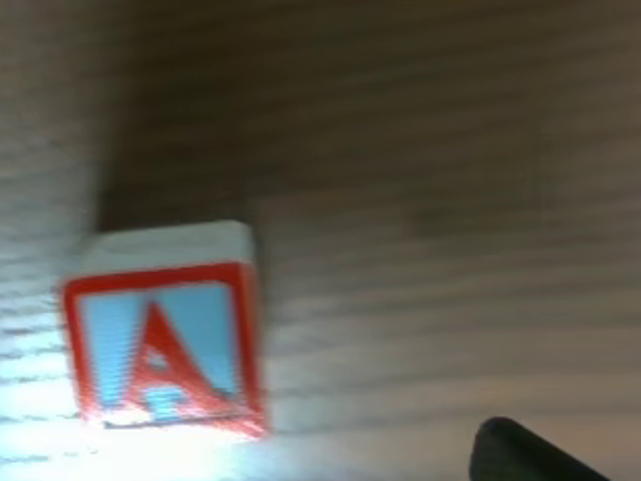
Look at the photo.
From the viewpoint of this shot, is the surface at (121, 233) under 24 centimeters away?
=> yes
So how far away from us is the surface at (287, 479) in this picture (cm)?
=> In this image, the depth of the surface at (287, 479) is roughly 14.1 centimeters.
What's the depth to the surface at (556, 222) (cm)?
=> Relative to the camera, the surface at (556, 222) sits at a depth of 13.6 centimeters.
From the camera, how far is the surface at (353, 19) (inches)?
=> The distance between the lens and the surface at (353, 19) is 4.9 inches.
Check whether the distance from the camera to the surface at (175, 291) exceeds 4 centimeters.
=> yes
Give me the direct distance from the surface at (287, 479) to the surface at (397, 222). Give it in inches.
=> Measured in 3D, the distance from the surface at (287, 479) to the surface at (397, 222) is 2.3 inches.
